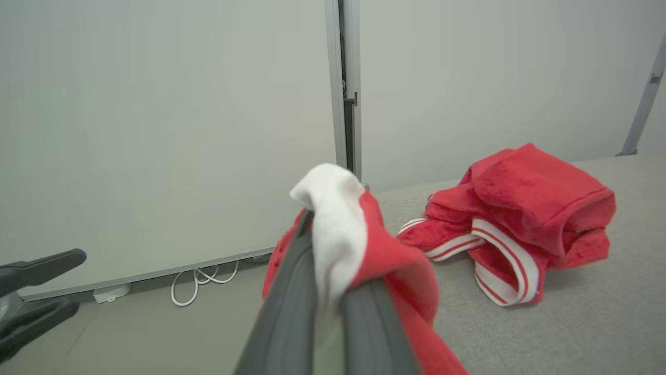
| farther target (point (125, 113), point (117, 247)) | point (117, 247) |
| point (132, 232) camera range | 66.0cm |
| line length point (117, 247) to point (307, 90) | 65.1cm |
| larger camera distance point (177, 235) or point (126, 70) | point (177, 235) |
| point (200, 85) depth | 55.7cm |
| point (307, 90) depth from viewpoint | 61.6cm |
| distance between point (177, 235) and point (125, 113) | 33.0cm |
